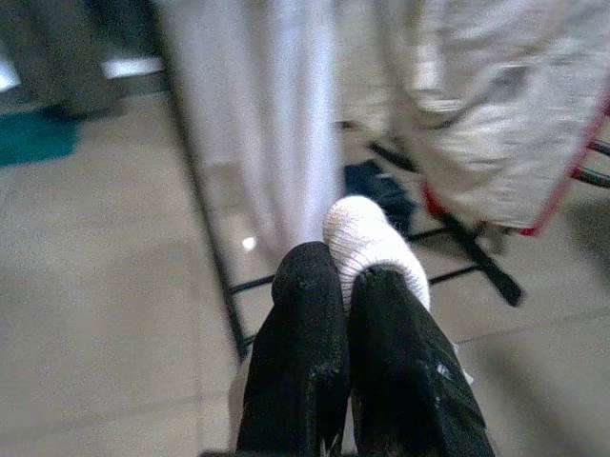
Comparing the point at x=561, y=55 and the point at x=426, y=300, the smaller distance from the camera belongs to the point at x=426, y=300.
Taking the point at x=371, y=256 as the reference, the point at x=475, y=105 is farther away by 18.6 inches.
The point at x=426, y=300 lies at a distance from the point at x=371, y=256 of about 0.7 inches.
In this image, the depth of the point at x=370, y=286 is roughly 2.9 inches.
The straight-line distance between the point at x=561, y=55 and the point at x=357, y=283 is 22.9 inches.
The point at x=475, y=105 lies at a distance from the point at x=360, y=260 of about 21.9 inches.
